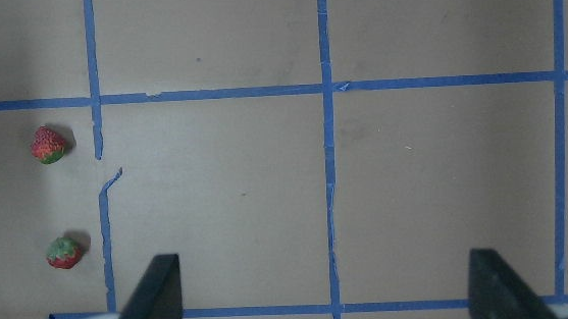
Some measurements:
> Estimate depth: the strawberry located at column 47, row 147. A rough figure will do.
49 centimetres
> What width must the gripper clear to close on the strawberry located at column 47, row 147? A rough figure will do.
3 centimetres
